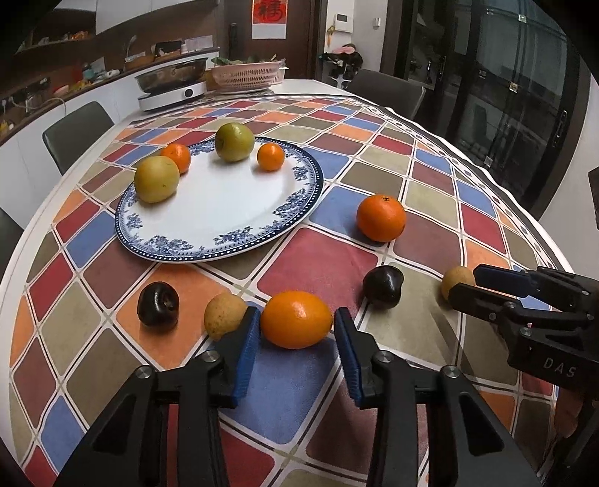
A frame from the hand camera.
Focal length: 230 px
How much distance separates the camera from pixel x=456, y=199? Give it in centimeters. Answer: 24.6 centimeters or so.
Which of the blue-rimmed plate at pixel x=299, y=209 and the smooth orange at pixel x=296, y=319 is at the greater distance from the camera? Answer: The blue-rimmed plate is the more distant one.
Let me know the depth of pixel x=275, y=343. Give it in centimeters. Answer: 11.2 centimeters.
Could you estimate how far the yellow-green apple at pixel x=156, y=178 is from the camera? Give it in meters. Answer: I'd say 0.180 meters.
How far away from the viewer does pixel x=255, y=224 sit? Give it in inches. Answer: I'd estimate 6.9 inches.
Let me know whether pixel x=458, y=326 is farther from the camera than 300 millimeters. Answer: no
